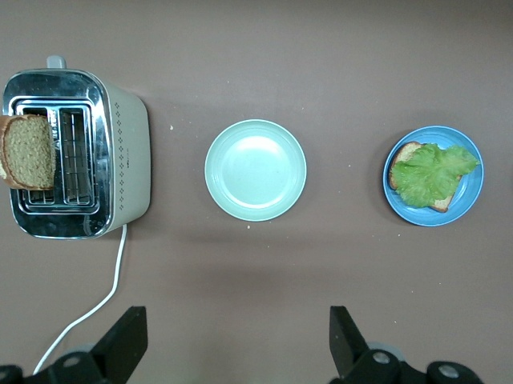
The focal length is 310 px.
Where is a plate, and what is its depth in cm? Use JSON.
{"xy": [470, 199], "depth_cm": 60.9}
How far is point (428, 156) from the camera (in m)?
0.59
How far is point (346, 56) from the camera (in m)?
0.60
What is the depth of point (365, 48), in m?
0.60
